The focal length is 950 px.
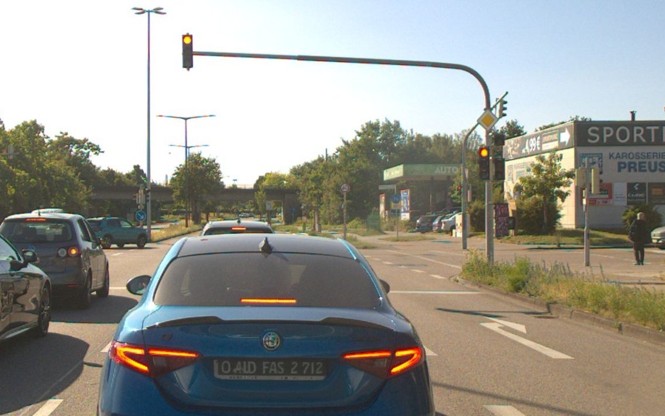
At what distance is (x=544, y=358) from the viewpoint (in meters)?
11.2

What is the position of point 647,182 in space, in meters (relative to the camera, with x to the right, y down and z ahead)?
(18.41, -1.43, 57.11)

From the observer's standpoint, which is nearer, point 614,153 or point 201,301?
point 201,301

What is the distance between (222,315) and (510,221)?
53.1 metres

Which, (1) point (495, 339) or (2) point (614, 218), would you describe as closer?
(1) point (495, 339)

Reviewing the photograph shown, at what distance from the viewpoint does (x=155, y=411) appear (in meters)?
4.47

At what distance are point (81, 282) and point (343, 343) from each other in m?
11.7

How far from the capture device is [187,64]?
2422cm

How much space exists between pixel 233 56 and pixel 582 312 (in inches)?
480

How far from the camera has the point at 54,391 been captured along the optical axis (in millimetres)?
8169

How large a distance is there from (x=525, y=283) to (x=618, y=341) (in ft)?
22.8

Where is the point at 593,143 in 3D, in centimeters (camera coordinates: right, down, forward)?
(1525, -357, 5679)

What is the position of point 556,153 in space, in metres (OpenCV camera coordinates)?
(12.52, -2.89, 54.34)

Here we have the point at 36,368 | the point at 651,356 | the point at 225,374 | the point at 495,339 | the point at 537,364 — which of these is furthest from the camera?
the point at 495,339

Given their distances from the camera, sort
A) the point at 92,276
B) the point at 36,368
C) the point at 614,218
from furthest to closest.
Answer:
the point at 614,218 → the point at 92,276 → the point at 36,368

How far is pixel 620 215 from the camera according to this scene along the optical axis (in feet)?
187

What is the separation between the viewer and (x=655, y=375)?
1016 cm

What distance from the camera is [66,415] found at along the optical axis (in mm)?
7208

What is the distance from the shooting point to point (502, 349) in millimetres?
11915

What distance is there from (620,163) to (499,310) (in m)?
42.4

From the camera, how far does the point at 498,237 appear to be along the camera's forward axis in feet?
186

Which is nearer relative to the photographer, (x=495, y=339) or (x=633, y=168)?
(x=495, y=339)

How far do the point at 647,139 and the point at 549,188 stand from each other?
782 cm
